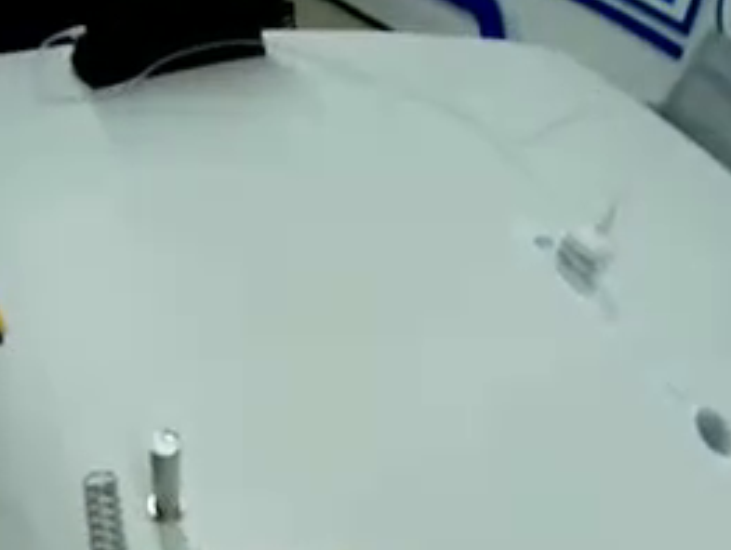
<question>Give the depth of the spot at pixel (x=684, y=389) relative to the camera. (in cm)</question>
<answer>39.2 cm.</answer>
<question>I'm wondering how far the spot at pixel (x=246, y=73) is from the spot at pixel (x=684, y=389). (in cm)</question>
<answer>53.4 cm.</answer>
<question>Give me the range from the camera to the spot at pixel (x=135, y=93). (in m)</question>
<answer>0.533 m.</answer>
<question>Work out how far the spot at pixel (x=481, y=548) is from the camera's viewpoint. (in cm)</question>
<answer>26.4 cm.</answer>
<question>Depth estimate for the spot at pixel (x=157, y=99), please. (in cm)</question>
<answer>53.1 cm.</answer>
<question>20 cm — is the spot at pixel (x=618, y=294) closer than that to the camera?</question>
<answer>No.</answer>
